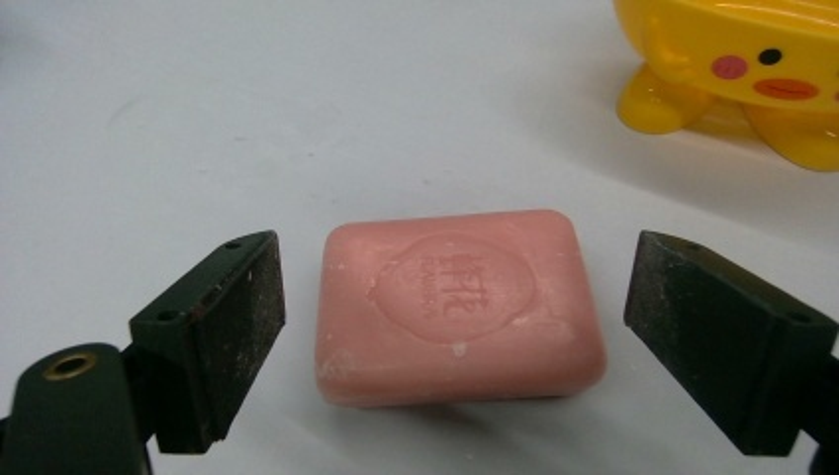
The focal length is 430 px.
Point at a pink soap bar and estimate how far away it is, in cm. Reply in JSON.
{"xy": [458, 301], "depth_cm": 11.7}
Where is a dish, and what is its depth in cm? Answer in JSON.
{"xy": [733, 68], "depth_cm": 13.7}
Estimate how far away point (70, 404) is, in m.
0.054
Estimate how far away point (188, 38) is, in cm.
24.4
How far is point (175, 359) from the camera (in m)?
0.064
